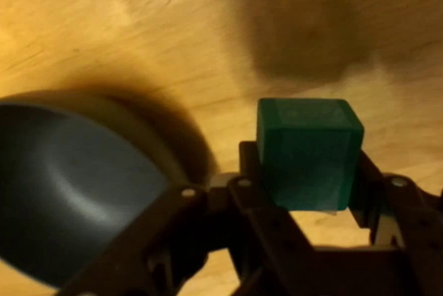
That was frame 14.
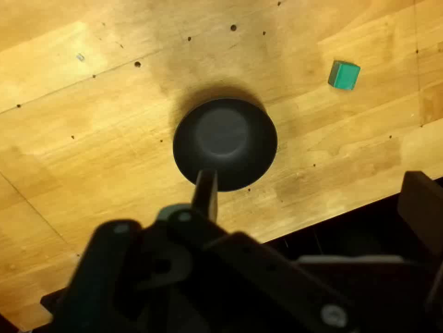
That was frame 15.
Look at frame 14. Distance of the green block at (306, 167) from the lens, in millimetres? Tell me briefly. In camera coordinates, the green block at (306, 167) has a depth of 141 mm.
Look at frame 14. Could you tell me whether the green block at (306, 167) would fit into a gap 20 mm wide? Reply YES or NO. NO
